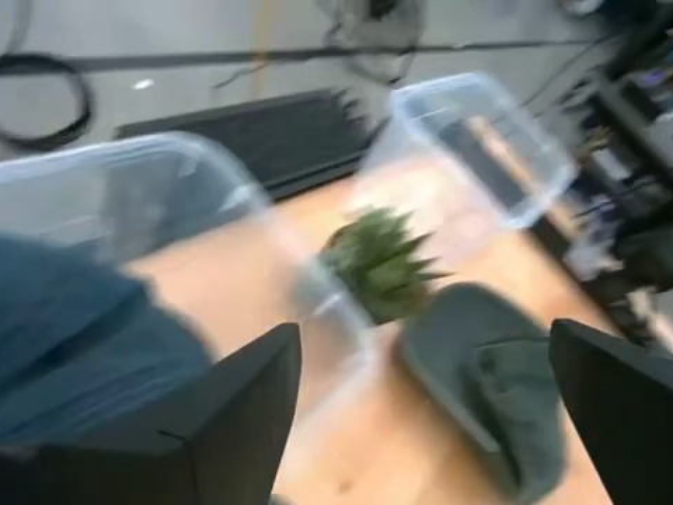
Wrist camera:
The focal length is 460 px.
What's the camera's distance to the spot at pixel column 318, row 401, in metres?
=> 0.386 metres
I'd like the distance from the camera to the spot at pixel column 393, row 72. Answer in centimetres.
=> 287.7 centimetres
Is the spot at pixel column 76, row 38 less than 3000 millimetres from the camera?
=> Yes
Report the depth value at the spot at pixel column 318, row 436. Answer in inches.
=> 14.6 inches
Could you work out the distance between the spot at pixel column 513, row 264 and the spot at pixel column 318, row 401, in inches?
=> 16.0 inches
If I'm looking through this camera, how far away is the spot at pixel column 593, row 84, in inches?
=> 40.5 inches
